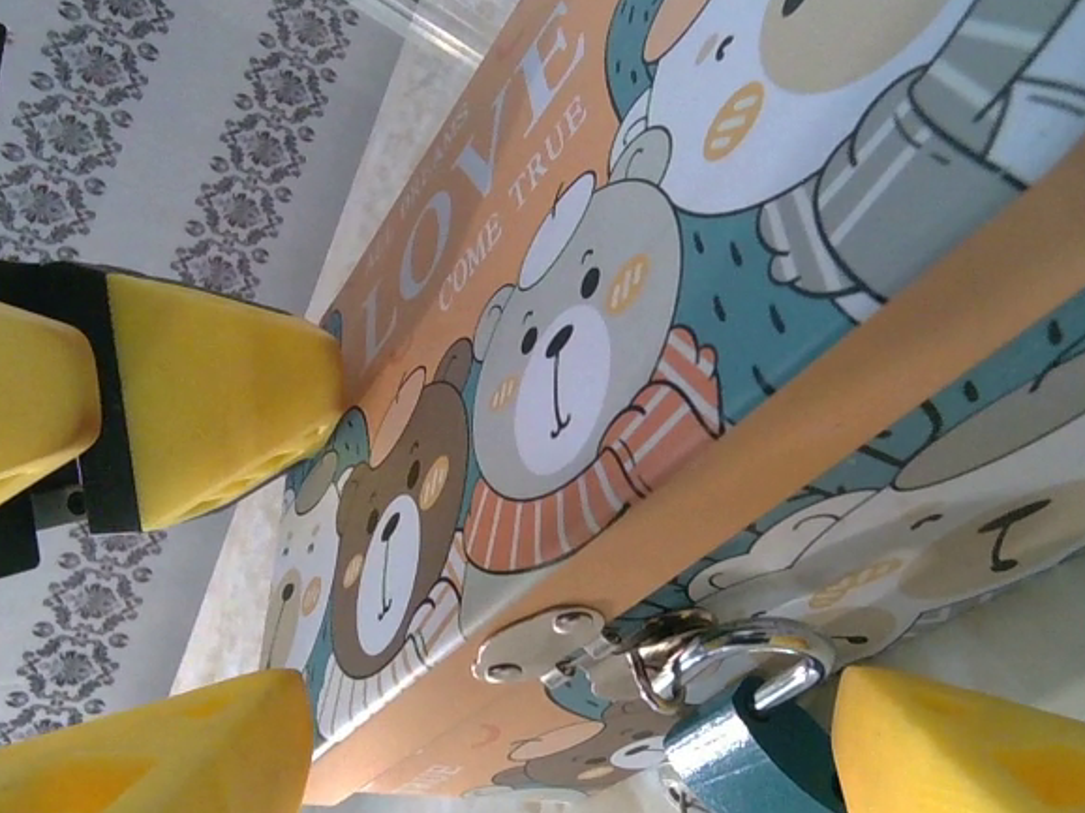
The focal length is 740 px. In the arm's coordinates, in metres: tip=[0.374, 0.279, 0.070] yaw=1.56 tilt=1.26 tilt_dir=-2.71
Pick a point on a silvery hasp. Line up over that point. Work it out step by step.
Silvery hasp: at (565, 661)
Going straight down, the gripper lands at: (755, 736)
Gap right in the image: about -0.005 m
Gap up in the image: about 0.007 m
Image right, in the arm's axes = (cos(yaw), sin(yaw)) = (cos(1.56), sin(1.56)) = (0.011, 1.000)
Image up, in the arm's axes = (-sin(yaw), cos(yaw)) = (-1.000, 0.011)
Move = gap right * image right + gap up * image up = -0.005 * (0.011, 1.000) + 0.007 * (-1.000, 0.011) = (-0.007, -0.005) m
Goal = tip + move = (0.374, 0.279) + (-0.007, -0.005) = (0.367, 0.274) m
Length of the move = sqrt((-0.007)^2 + (-0.005)^2) = 0.009 m
Lined up already (within 0.02 m)? 0.009 < 0.02, so yes
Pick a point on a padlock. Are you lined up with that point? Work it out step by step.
Padlock: at (757, 774)
Going straight down, the gripper lands at: (755, 736)
Gap right in the image: about -0.003 m
Gap up in the image: about -0.005 m
Image right, in the arm's axes = (cos(yaw), sin(yaw)) = (cos(1.56), sin(1.56)) = (0.011, 1.000)
Image up, in the arm's axes = (-sin(yaw), cos(yaw)) = (-1.000, 0.011)
Move = gap right * image right + gap up * image up = -0.003 * (0.011, 1.000) + (-0.005) * (-1.000, 0.011) = (0.005, -0.003) m
Goal = tip + move = (0.374, 0.279) + (0.005, -0.003) = (0.379, 0.276) m
Length of the move = sqrt(0.005^2 + (-0.003)^2) = 0.006 m
Lined up (within 0.02 m)? 0.006 < 0.02, so yes
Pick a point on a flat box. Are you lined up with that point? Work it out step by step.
Flat box: at (534, 214)
Going straight down, the gripper lands at: (755, 736)
Gap right in the image: about 0.013 m, ignoring height (the point only appears left of the landing spot because of the viewpoint)
Gap up in the image: about 0.068 m
Image right, in the arm's axes = (cos(yaw), sin(yaw)) = (cos(1.56), sin(1.56)) = (0.011, 1.000)
Image up, in the arm's axes = (-sin(yaw), cos(yaw)) = (-1.000, 0.011)
Move = gap right * image right + gap up * image up = 0.013 * (0.011, 1.000) + 0.068 * (-1.000, 0.011) = (-0.068, 0.014) m
Goal = tip + move = (0.374, 0.279) + (-0.068, 0.014) = (0.306, 0.293) m
Length of the move = sqrt((-0.068)^2 + 0.014^2) = 0.069 m
Lined up (within 0.02 m)? 0.069 >= 0.02, so no
